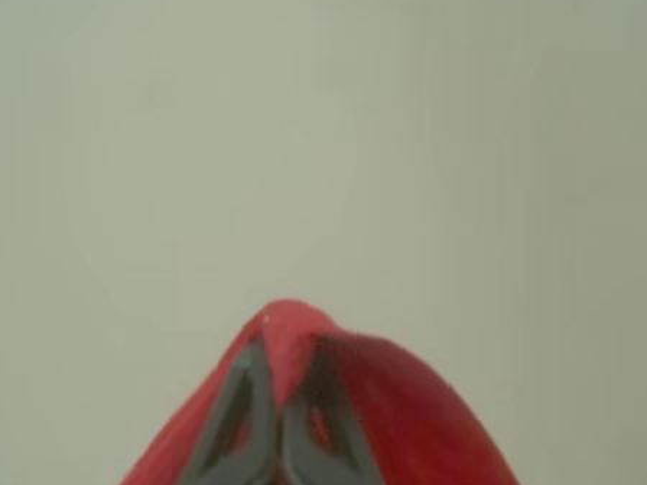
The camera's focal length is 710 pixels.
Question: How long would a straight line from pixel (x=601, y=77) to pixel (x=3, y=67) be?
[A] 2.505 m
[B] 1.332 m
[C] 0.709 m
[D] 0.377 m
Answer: [D] 0.377 m

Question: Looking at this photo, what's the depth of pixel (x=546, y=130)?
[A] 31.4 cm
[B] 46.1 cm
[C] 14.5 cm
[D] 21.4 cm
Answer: [B] 46.1 cm

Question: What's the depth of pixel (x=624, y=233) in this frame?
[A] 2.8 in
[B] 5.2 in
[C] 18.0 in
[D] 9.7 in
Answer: [C] 18.0 in

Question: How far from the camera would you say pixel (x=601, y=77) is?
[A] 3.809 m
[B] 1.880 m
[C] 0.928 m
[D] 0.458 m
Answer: [D] 0.458 m

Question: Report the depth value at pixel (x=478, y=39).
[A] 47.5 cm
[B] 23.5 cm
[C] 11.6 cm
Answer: [A] 47.5 cm

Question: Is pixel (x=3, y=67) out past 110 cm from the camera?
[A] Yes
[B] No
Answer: [B] No

